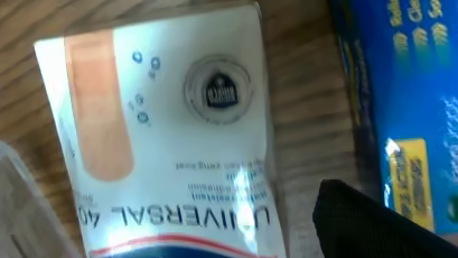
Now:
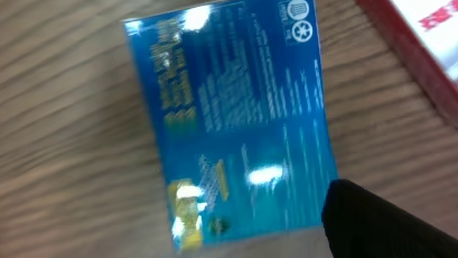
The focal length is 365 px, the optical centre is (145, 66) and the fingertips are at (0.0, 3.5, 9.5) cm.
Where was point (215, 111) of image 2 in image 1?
out of view
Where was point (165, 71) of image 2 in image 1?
out of view
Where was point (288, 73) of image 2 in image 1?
out of view
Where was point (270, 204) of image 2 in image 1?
out of view
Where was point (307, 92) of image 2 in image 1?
out of view
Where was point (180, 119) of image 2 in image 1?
[423, 39]
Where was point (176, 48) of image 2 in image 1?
out of view
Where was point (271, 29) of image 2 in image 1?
out of view
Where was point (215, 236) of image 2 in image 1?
out of view
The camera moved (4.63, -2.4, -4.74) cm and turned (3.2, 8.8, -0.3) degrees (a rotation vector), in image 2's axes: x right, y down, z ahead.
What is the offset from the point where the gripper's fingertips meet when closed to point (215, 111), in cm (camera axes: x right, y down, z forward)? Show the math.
Same point in image 1: out of view, so can't triangulate
Depth ≈ 16.0 cm
Right of the camera = (x - centre x) * depth / focal length = (215 - 145) * 16.0 / 365 = 3.1 cm
Down from the camera = (y - centre y) * depth / focal length = (111 - 66) * 16.0 / 365 = 2.0 cm
From the fingertips = (right, down, depth) - fingertips = (3.1, 2.0, 16.0) - (0.0, 3.5, 9.5) = (3.1, -1.5, 6.5) cm
Between the fingers? no
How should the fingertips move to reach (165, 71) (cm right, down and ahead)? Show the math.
Same point in image 1: out of view, so can't triangulate
Depth ≈ 16.0 cm
Right of the camera = (x - centre x) * depth / focal length = (165 - 145) * 16.0 / 365 = 0.9 cm
Down from the camera = (y - centre y) * depth / focal length = (71 - 66) * 16.0 / 365 = 0.2 cm
From the fingertips = (right, down, depth) - fingertips = (0.9, 0.2, 16.0) - (0.0, 3.5, 9.5) = (0.9, -3.3, 6.5) cm
Between the fingers? no
